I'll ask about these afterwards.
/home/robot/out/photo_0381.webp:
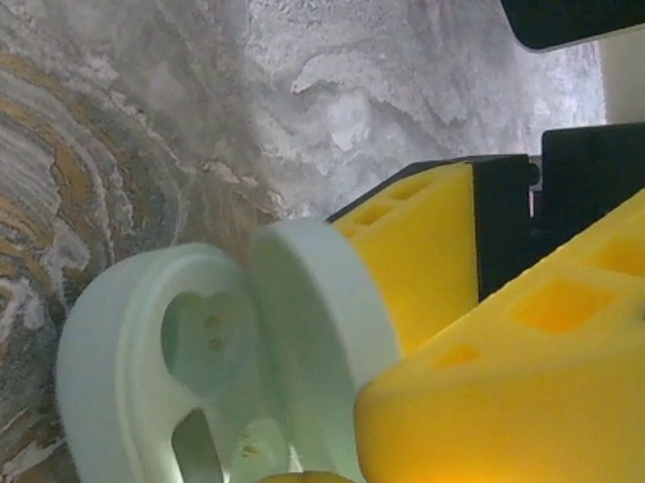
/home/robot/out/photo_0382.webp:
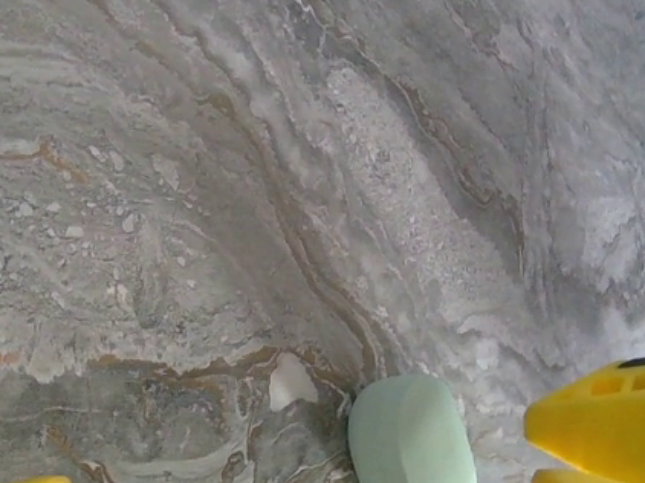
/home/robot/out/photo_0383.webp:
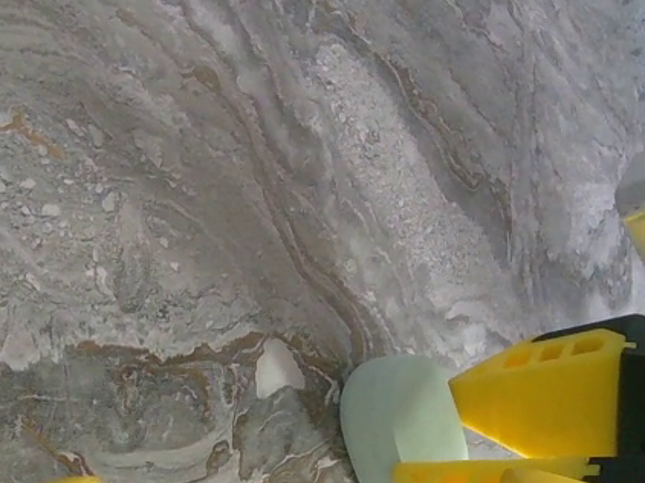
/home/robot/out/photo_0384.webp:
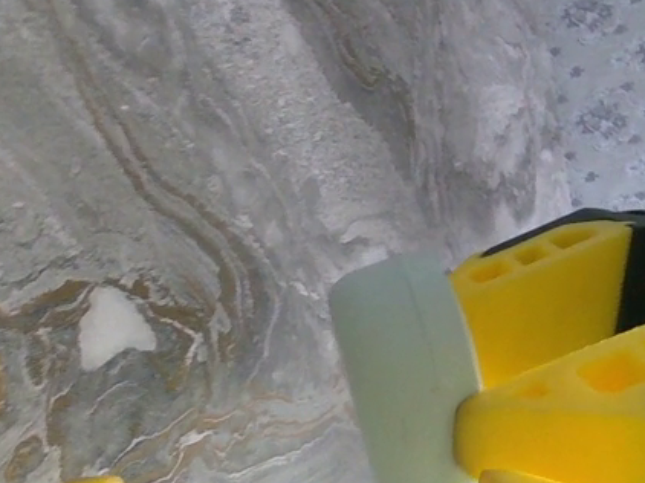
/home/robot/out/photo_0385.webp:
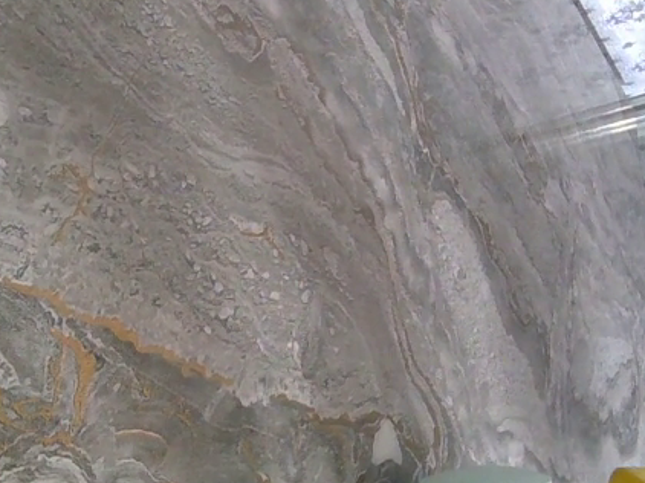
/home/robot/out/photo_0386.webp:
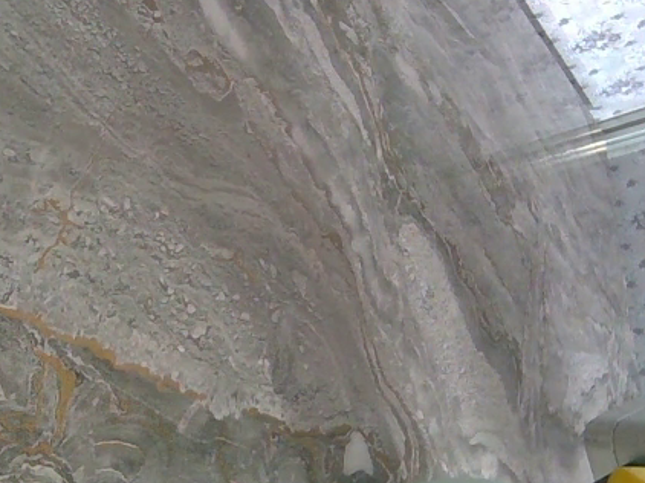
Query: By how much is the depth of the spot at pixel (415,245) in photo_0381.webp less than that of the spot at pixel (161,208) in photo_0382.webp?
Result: 0.043 m.
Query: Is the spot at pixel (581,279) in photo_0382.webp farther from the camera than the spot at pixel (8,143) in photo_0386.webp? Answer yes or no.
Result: Yes.
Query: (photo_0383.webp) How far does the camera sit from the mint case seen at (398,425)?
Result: 0.192 m.
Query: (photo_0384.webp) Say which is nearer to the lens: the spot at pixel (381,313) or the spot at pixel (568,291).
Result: The spot at pixel (381,313).
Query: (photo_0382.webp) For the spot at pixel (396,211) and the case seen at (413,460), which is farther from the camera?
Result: The spot at pixel (396,211).
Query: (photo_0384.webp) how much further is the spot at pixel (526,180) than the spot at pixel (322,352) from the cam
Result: 0.277 m.
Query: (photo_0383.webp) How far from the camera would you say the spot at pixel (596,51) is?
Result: 0.556 m.
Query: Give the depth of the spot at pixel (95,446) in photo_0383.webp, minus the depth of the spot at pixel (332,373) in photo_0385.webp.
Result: -0.078 m.
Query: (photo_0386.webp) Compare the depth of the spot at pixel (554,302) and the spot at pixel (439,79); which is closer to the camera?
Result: The spot at pixel (439,79).
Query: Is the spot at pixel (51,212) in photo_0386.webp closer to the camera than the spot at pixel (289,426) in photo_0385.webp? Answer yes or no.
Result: Yes.
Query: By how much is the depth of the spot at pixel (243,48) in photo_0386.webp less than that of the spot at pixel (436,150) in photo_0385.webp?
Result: 0.069 m.
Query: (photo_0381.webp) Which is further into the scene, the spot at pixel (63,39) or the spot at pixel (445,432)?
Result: The spot at pixel (63,39).
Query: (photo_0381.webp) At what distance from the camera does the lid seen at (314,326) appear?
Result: 0.089 m.
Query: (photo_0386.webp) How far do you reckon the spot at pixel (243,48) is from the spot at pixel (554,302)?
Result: 0.362 m.
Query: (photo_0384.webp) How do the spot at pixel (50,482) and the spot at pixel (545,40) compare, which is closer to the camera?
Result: The spot at pixel (50,482).
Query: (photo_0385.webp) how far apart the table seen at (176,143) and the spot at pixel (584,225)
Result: 0.431 m.
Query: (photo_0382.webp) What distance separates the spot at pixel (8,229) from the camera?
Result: 0.133 m.
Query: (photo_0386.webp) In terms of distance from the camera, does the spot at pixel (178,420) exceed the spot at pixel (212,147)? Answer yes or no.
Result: No.
